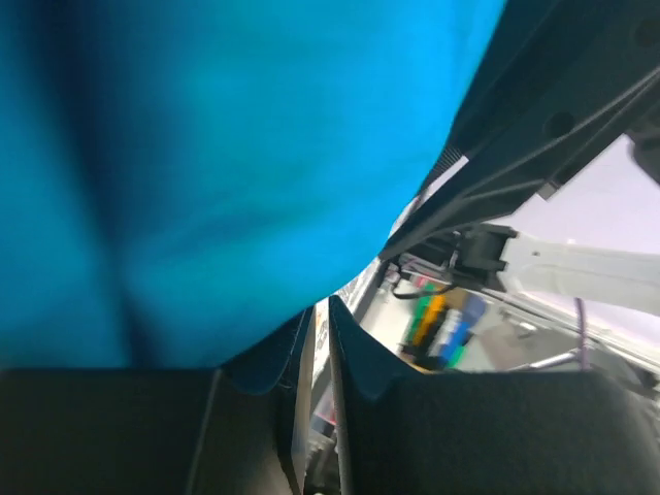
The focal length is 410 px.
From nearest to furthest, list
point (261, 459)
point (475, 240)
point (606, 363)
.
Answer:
point (261, 459), point (475, 240), point (606, 363)

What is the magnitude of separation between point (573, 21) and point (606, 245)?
0.716 meters

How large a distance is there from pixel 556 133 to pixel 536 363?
2.999 feet

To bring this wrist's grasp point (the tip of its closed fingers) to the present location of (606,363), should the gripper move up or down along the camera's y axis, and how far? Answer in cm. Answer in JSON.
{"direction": "down", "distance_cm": 19.6}

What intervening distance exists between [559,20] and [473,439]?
155 mm

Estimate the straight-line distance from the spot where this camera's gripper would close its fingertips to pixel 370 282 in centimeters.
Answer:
27.7

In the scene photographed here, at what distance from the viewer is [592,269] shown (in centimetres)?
43.4

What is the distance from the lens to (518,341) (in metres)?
0.953

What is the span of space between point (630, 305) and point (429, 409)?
1.662 feet

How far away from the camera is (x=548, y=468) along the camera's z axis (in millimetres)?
29

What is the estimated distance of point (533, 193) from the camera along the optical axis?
189 mm

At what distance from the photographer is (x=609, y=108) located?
0.484ft

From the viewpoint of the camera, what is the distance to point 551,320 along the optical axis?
833mm

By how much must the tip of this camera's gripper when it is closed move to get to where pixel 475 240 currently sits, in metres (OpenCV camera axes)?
(0.202, -0.032, 0.376)

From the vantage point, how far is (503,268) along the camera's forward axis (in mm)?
489

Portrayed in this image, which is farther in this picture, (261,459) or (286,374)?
(286,374)

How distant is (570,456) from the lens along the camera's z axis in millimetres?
29

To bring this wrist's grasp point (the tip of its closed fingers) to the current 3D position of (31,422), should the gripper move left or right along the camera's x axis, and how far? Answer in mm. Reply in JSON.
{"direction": "left", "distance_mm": 21}

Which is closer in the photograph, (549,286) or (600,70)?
(600,70)

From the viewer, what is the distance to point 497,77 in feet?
0.480

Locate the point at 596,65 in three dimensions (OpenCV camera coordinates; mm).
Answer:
(90, -61, 131)

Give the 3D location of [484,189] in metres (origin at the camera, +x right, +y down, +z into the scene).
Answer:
(0.069, -0.026, 0.172)

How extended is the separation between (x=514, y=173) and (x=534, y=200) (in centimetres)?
65.7

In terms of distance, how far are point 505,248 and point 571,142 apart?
1.187 feet

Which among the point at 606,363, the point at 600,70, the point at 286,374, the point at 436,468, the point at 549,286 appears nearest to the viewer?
the point at 436,468

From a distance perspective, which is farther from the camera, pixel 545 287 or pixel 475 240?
pixel 475 240

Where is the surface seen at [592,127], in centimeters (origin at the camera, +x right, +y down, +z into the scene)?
(10.5, -4.8, 15.5)
